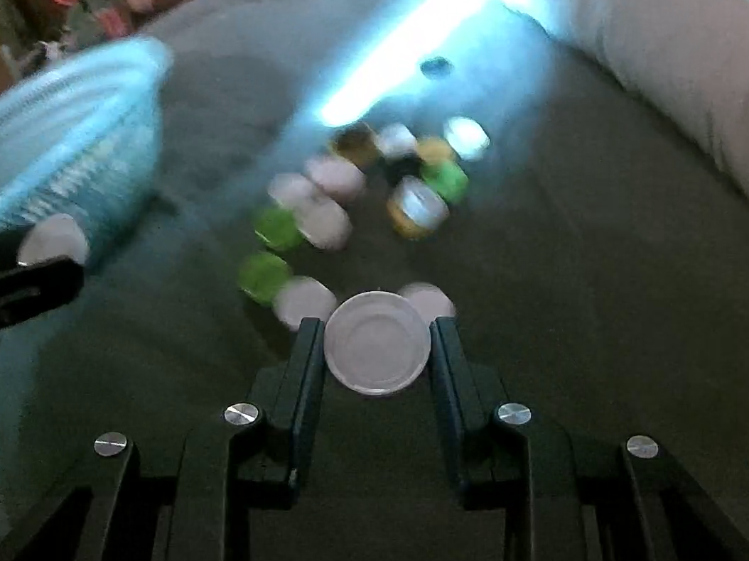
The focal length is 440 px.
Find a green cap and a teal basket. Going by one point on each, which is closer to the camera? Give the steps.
Green cap: at (263, 275), depth ≈ 26.8 cm
Teal basket: at (70, 140), depth ≈ 22.6 cm
Comparison: 22.6 < 26.8
Closer to the camera: teal basket
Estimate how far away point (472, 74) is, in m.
0.43
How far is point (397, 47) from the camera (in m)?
0.50
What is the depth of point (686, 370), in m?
0.19
